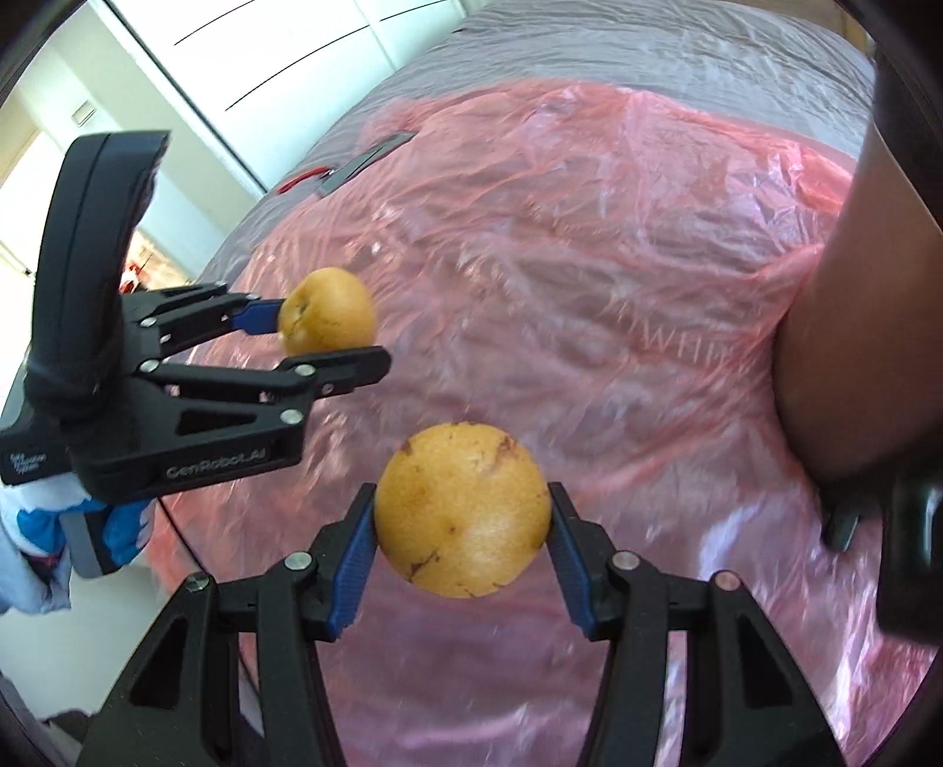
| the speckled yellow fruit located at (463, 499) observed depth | 3.5 in |
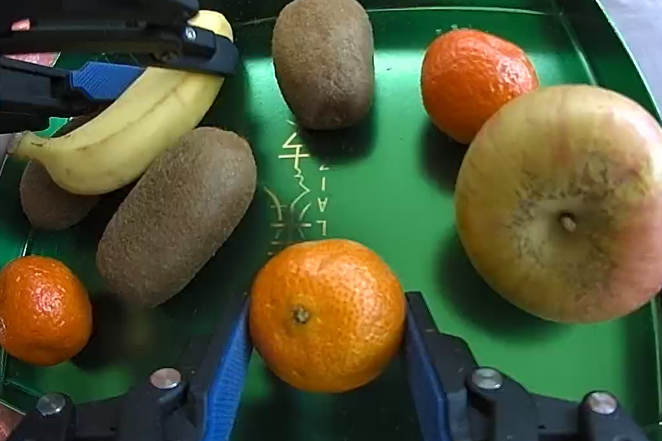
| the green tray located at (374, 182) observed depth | 5.9 in |
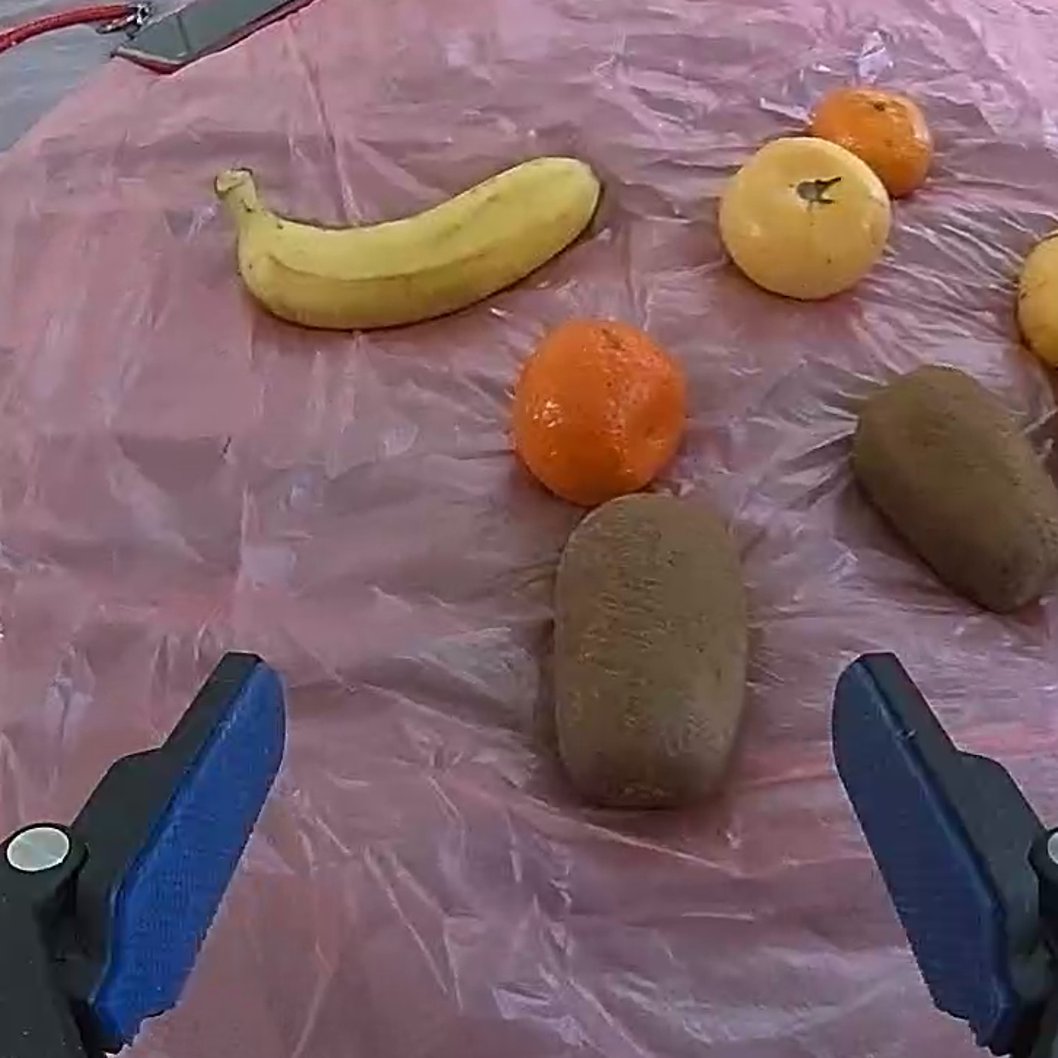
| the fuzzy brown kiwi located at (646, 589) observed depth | 7.4 in |
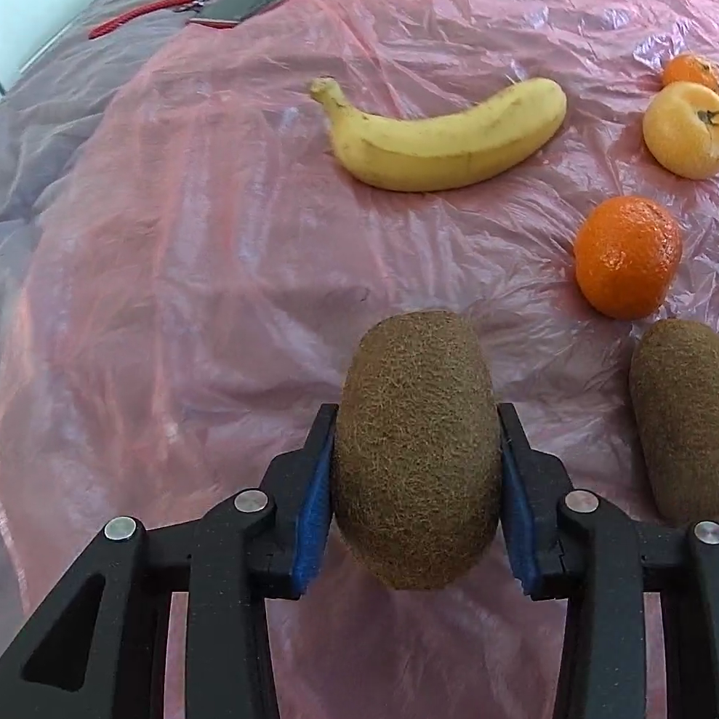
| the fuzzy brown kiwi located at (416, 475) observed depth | 3.4 in |
